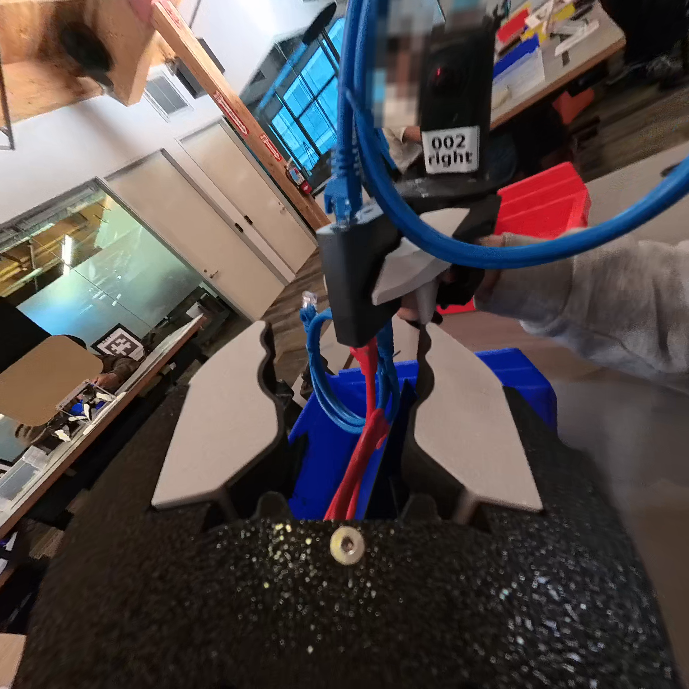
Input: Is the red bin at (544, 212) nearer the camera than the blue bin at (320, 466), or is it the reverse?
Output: The blue bin
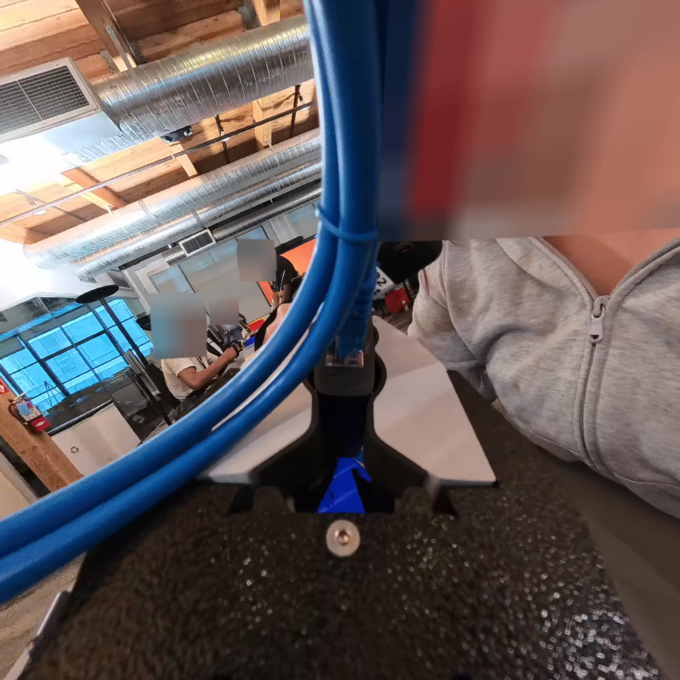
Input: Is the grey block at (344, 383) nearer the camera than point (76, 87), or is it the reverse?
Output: The grey block at (344, 383)
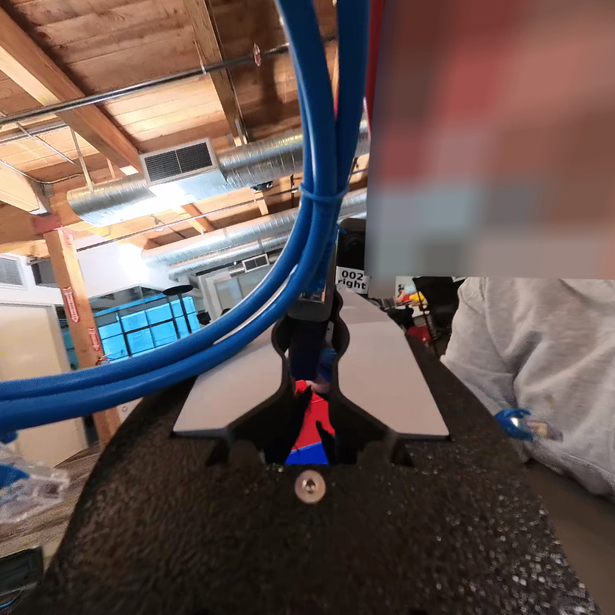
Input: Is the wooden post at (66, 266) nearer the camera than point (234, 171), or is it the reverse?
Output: Point (234, 171)
